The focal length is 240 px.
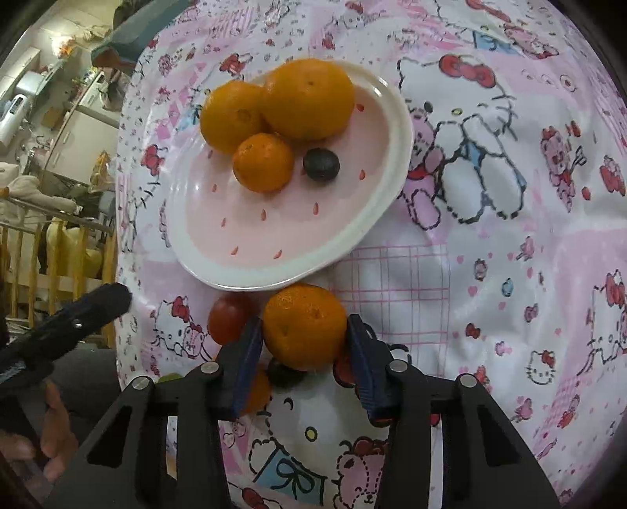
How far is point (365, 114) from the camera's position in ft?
0.464

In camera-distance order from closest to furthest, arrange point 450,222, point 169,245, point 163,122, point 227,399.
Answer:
point 227,399 < point 450,222 < point 169,245 < point 163,122

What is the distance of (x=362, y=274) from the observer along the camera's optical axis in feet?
0.422

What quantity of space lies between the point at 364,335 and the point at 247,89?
18.0 centimetres

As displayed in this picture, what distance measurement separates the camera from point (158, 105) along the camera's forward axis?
0.862ft

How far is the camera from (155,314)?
0.196 metres

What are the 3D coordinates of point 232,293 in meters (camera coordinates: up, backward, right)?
(-0.021, -0.152, -0.046)

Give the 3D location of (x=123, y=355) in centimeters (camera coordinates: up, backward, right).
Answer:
(-11.1, -21.0, -21.3)

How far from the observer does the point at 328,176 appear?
0.144 meters

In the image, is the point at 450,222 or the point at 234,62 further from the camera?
the point at 234,62

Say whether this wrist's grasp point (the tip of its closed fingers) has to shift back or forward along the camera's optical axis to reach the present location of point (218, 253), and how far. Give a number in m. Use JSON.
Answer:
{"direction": "forward", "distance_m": 0.036}

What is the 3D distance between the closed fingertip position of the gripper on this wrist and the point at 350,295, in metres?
0.030

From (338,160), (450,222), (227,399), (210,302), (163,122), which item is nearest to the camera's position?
(227,399)

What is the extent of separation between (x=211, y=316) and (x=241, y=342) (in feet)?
0.206

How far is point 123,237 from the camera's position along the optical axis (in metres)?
0.239

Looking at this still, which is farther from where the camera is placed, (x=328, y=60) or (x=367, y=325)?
(x=328, y=60)

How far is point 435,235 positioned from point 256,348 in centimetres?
10.3

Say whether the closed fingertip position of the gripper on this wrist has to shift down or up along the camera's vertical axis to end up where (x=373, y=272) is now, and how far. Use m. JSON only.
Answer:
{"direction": "up", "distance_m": 0.030}

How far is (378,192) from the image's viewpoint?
4.58 inches

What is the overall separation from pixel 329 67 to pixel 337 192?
0.086m

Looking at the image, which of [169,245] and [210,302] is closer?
[210,302]

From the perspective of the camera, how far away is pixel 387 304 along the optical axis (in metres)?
0.120

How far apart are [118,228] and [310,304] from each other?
0.402 meters

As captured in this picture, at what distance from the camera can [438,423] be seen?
8.6 cm

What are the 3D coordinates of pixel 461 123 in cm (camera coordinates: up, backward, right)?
(7.9, -10.0, 9.0)

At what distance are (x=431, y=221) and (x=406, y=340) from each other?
6.3 centimetres

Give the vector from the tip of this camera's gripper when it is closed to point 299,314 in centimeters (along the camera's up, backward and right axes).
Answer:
(1.2, 2.0, -0.3)
